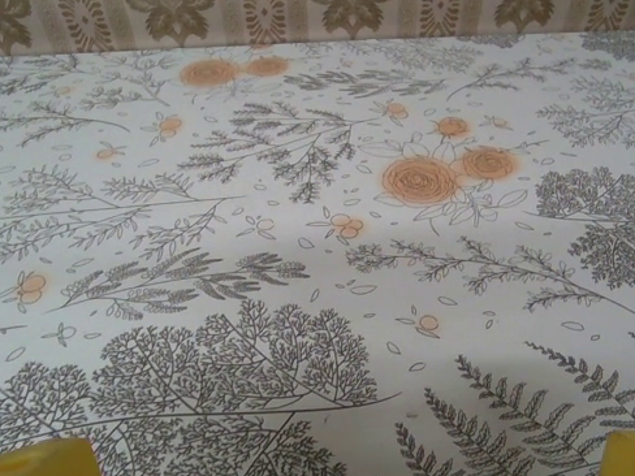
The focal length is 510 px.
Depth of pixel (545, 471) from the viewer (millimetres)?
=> ~160 mm
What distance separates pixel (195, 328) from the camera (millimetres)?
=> ~210 mm
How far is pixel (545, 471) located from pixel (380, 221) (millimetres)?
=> ~132 mm
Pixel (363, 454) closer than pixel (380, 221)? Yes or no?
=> Yes
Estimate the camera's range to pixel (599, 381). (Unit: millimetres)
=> ~182 mm
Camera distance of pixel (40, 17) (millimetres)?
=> ~420 mm
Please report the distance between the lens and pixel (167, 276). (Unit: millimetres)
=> ~232 mm
